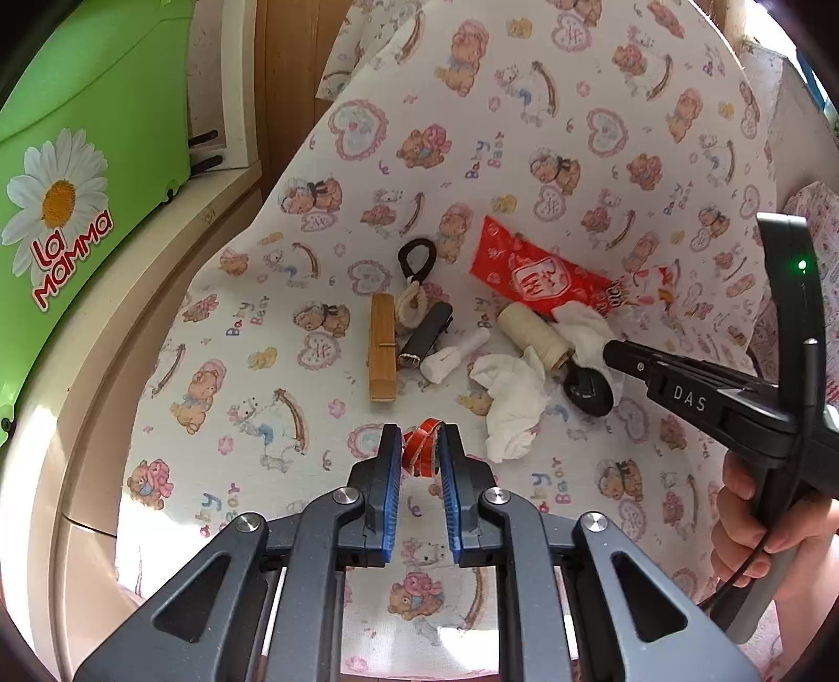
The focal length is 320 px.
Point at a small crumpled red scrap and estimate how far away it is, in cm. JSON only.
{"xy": [421, 449], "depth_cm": 11.7}
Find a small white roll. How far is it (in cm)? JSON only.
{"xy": [454, 357], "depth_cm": 18.5}
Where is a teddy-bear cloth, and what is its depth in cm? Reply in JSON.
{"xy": [472, 131], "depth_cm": 16.3}
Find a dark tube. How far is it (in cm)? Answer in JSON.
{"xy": [426, 336], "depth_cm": 18.6}
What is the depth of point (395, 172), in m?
0.171
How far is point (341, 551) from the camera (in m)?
0.066
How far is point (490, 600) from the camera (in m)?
0.111
